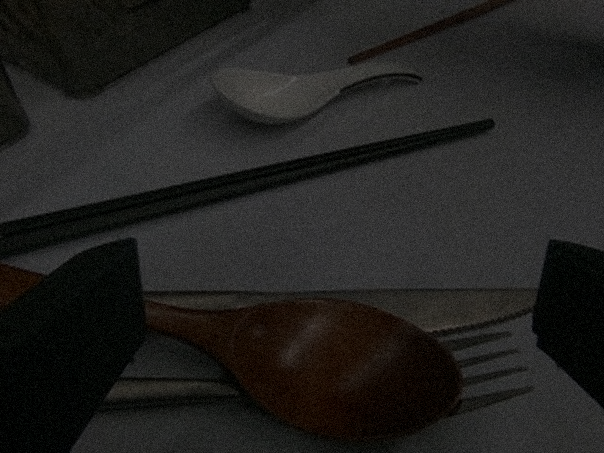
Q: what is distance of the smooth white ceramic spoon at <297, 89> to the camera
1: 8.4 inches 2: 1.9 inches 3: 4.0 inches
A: 1: 8.4 inches
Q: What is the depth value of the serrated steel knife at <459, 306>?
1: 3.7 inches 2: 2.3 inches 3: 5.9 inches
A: 3: 5.9 inches
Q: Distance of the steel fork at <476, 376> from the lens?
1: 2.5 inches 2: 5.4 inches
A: 2: 5.4 inches
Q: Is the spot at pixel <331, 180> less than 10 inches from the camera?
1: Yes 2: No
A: 1: Yes
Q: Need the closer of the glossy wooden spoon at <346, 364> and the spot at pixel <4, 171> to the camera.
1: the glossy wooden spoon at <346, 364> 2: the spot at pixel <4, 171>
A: 1: the glossy wooden spoon at <346, 364>
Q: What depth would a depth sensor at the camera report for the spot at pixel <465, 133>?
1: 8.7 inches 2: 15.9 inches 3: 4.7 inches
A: 1: 8.7 inches
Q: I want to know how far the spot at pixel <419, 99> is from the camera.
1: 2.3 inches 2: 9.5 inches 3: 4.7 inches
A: 2: 9.5 inches
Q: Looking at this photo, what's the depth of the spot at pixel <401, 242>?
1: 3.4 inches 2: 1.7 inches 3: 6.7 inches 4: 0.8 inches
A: 3: 6.7 inches
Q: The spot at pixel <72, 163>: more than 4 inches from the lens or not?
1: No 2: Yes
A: 2: Yes
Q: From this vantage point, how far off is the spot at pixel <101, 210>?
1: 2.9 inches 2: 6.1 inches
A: 2: 6.1 inches
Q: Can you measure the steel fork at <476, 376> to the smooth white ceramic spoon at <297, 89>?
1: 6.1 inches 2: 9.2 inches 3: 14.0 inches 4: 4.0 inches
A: 1: 6.1 inches
